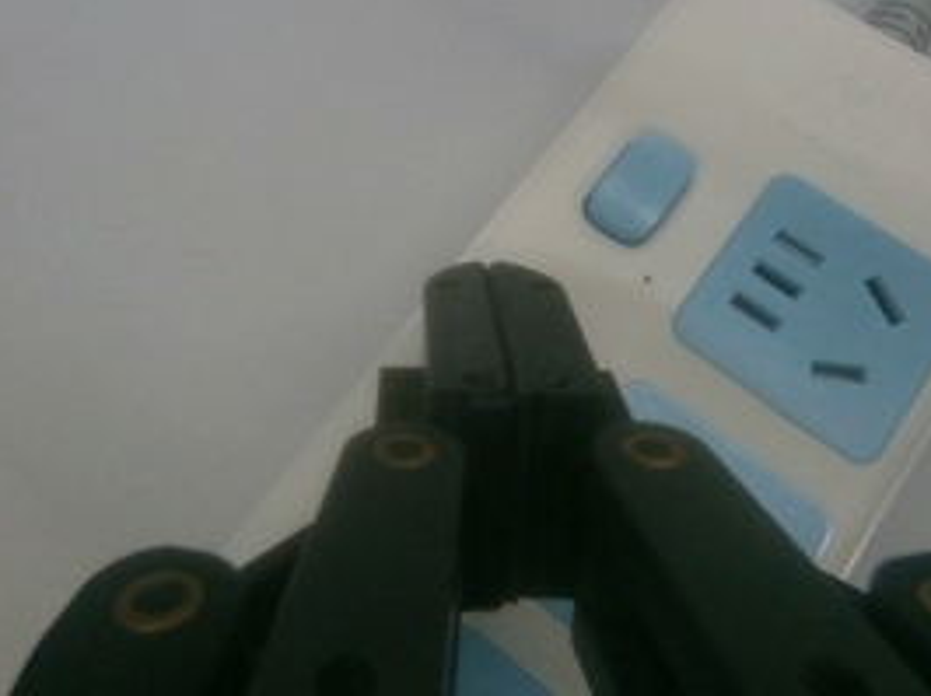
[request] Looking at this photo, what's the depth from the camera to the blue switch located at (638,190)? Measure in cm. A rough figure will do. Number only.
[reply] 12
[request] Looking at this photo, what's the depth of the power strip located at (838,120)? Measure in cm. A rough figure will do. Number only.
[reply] 12
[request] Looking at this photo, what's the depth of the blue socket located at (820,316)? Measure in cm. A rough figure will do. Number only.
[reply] 11
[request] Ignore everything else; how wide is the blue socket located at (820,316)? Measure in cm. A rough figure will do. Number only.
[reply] 3
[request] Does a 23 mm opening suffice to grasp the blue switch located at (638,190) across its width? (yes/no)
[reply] yes
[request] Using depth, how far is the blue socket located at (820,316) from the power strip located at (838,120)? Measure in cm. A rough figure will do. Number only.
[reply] 3
